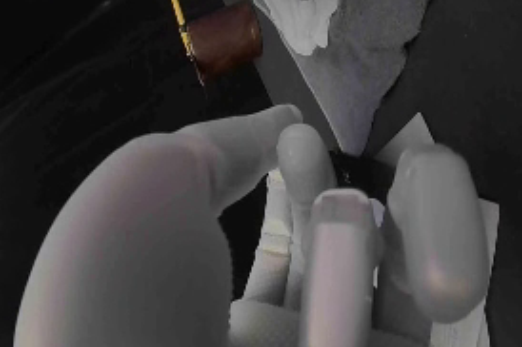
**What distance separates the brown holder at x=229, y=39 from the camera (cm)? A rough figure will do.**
~37 centimeters.

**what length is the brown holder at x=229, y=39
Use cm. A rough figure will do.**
~10 centimeters.

